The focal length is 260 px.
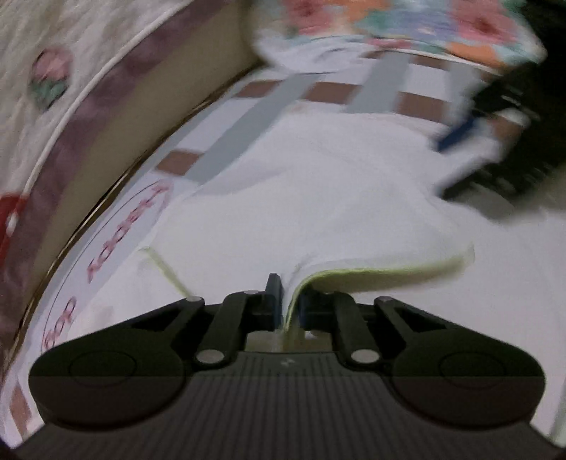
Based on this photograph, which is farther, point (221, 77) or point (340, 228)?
point (221, 77)

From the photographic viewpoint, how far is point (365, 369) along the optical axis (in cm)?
5.9

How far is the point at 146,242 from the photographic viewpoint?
0.237 m

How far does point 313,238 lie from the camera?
199 mm

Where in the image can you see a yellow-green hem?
[388,272]

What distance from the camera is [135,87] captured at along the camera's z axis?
0.994ft

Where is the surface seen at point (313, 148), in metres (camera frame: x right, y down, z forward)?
(0.031, -0.078, 0.282)

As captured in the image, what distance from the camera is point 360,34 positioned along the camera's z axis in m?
0.500

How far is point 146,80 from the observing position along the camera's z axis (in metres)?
0.315

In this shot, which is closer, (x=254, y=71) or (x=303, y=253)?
(x=303, y=253)

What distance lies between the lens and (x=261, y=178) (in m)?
0.256

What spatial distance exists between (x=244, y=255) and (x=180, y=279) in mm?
53

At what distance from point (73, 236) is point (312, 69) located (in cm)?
48.1

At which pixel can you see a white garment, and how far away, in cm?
(300, 198), 22.9 cm

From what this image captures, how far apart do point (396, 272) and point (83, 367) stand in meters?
0.170

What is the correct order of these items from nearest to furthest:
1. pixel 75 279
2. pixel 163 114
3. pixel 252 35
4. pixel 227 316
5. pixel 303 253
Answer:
pixel 227 316, pixel 303 253, pixel 75 279, pixel 163 114, pixel 252 35

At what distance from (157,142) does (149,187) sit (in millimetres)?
117

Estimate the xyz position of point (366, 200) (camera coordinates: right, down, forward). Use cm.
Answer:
(6.8, -1.7, 21.5)

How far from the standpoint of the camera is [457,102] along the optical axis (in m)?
0.303
